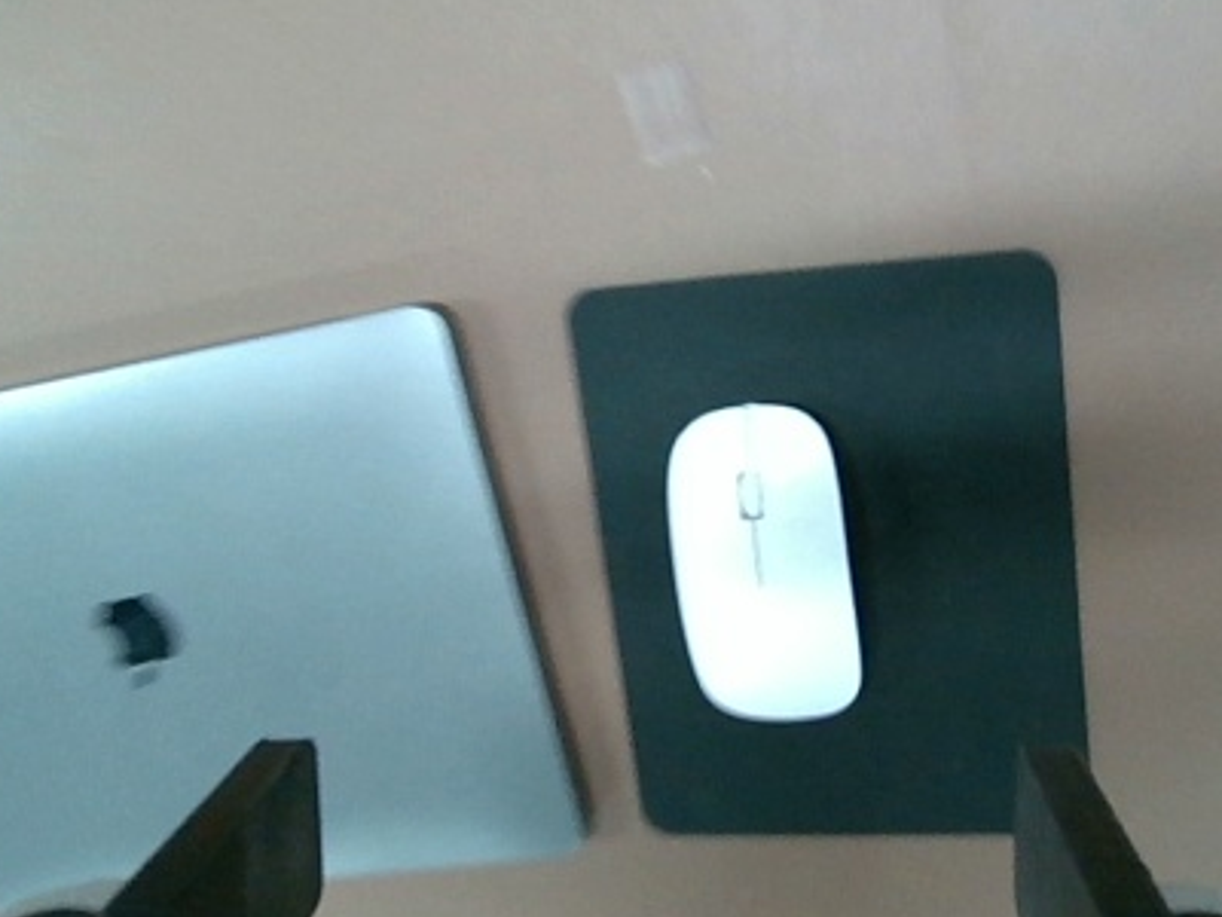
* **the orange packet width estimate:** not in this picture
